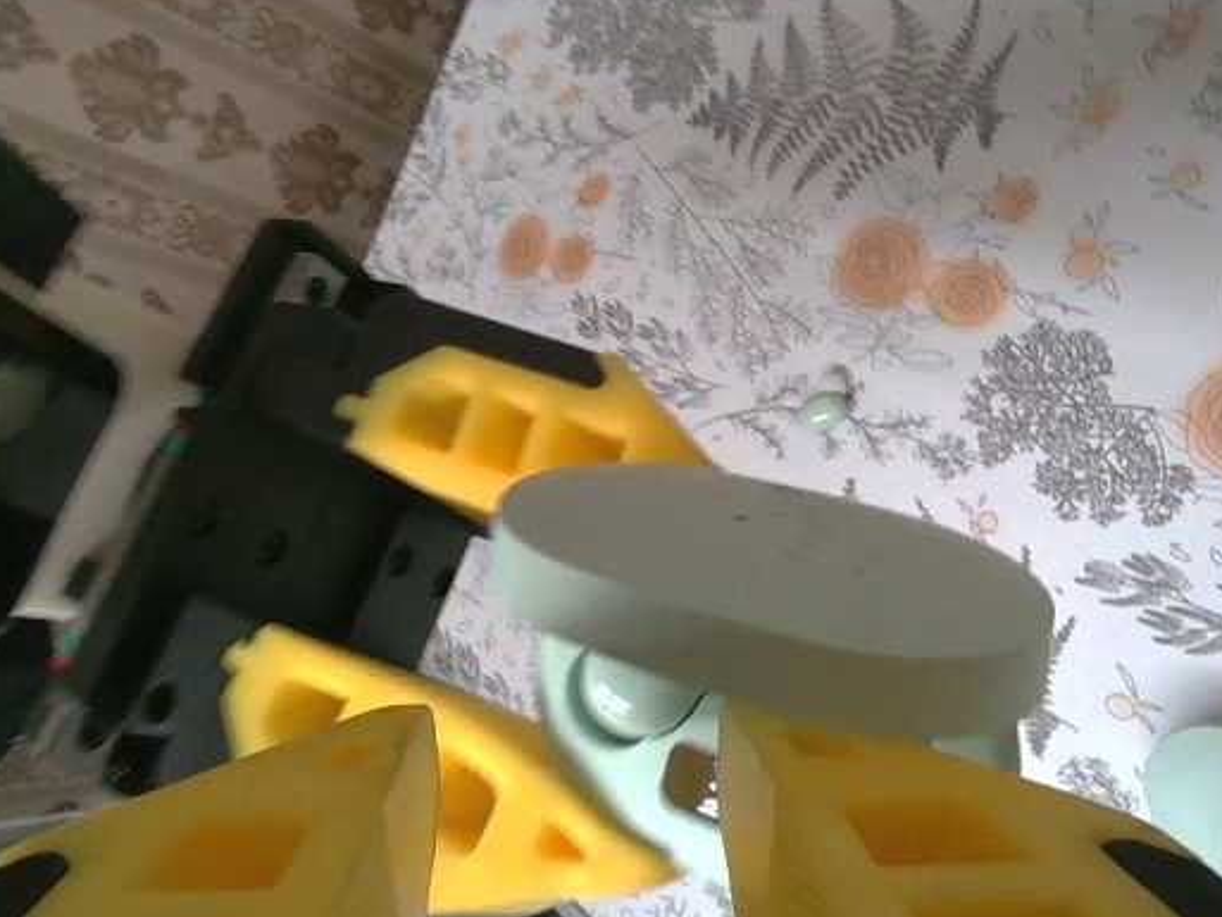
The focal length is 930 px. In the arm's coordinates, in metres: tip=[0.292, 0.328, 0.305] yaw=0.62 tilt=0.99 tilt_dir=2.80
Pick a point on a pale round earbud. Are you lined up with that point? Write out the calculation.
Pale round earbud: at (632, 701)
Where the gripper would land if it went straight down: (683, 736)
Error right in the picture ≈ -0.005 m
Error up in the picture ≈ 0.003 m
Picture right, in the arm's axes = (cos(yaw), sin(yaw)) = (cos(0.62), sin(0.62)) = (0.814, 0.581)
Picture up, in the arm's axes = (-sin(yaw), cos(yaw)) = (-0.581, 0.814)
Move = error right × picture right + error up × picture up = -0.005 × (0.814, 0.581) + 0.003 × (-0.581, 0.814) = (-0.006, 0.000) m
Target = tip + move = (0.292, 0.328) + (-0.006, 0.000) = (0.286, 0.328) m
Distance to move = √((-0.006)² + 0.000²) = 0.006 m
Lined up (within 0.02 m)? 0.006 < 0.02, so yes
